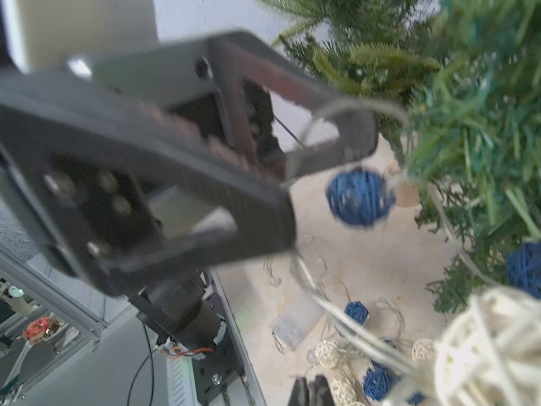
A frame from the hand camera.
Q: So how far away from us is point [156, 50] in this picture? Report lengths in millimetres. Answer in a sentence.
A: Along the camera's viewing axis, point [156, 50] is 111 mm out.
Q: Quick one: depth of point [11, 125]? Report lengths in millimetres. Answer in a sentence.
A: The depth of point [11, 125] is 79 mm.
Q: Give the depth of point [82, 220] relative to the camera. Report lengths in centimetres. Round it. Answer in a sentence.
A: Measured from the camera, point [82, 220] is 9 cm away.
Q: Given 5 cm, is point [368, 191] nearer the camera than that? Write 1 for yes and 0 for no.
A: 0
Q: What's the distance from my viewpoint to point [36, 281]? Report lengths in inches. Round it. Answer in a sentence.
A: The distance from the camera to point [36, 281] is 25 in.
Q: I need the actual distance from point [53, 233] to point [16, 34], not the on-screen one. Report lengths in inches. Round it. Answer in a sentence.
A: distance from point [53, 233] to point [16, 34] is roughly 2 in
